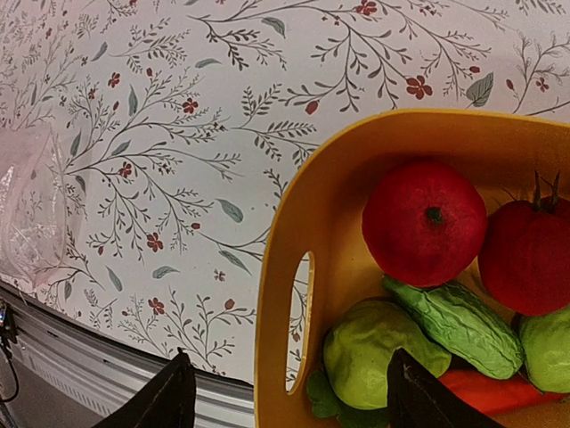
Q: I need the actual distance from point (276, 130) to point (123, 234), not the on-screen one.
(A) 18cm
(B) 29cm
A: A
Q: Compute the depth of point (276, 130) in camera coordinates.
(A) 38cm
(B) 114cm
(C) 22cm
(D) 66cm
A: C
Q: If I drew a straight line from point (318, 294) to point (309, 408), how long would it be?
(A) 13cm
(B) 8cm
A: B
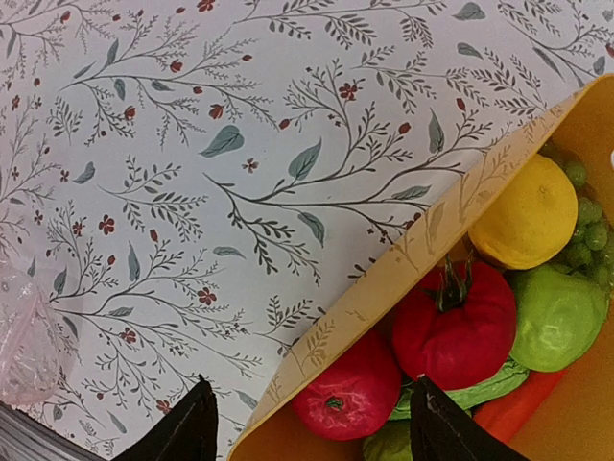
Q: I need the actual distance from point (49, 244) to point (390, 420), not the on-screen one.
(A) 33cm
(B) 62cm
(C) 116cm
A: A
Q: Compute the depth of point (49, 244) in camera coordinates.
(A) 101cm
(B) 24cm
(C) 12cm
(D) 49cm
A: B
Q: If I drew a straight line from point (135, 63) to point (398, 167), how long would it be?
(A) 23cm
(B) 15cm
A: A
